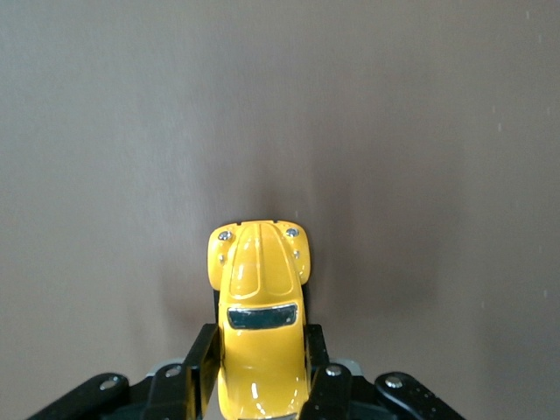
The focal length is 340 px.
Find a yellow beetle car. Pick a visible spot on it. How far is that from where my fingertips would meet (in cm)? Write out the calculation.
Where the fingertips would meet: at (261, 342), depth ≈ 16.4 cm
Yellow beetle car: at (259, 262), depth ≈ 13.9 cm
Forward = object depth - fingertip depth = 13.9 - 16.4 = -2.5 cm
Right of the fingertips ≈ 0.1 cm
Down from the fingertips ≈ -4.3 cm
Total distance = sqrt(forward^2 + right^2 + down^2) = sqrt((-2.5)^2 + 0.1^2 + (-4.3)^2) = 5.0 cm
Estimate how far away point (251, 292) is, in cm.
13.6
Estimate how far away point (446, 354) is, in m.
0.18
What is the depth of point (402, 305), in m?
0.18
